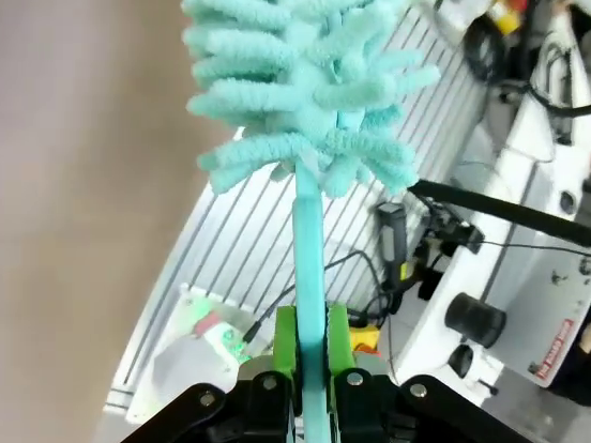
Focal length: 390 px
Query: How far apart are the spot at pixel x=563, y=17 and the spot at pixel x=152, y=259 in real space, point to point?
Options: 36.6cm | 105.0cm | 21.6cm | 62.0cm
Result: 105.0cm
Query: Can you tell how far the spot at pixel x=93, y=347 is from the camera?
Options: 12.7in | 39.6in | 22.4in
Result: 12.7in
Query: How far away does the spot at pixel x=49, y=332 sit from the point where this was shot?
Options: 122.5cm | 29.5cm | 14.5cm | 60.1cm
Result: 29.5cm
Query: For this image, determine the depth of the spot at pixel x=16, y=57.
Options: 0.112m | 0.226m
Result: 0.226m
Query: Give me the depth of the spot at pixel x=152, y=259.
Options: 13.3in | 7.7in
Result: 13.3in
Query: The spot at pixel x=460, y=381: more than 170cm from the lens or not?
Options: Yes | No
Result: No
